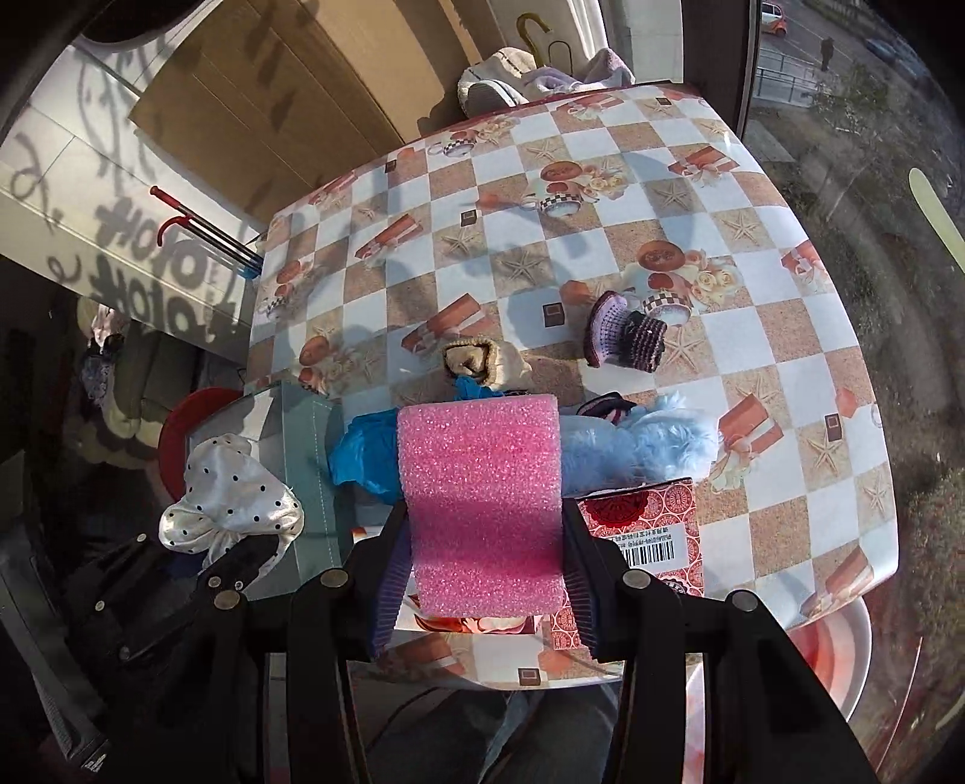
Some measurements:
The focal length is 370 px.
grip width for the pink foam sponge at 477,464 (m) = 0.045
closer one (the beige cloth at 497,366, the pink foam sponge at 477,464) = pink foam sponge
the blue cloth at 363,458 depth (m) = 0.318
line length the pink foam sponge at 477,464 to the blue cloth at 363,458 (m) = 0.240
